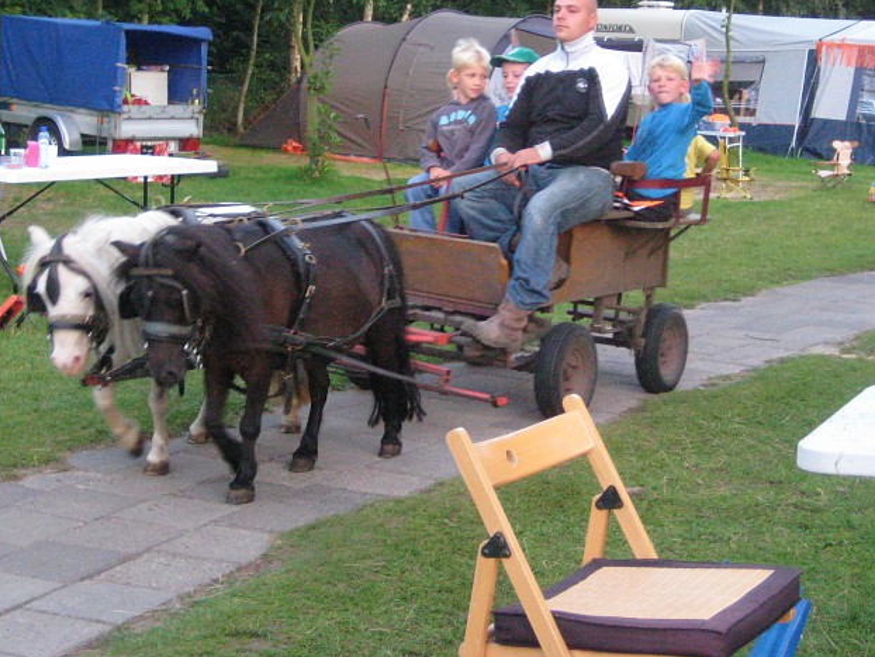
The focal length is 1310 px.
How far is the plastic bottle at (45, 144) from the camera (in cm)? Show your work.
Edges: (43, 125), (45, 168)
Physical size ≈ 30.4 cm
Apparent size = √((45 − 43)² + (168 − 125)²) = 43 px
Distance from the camera = focal length × physical size / apparent size = 1310 × 30.4 / 43 = 926.1 cm
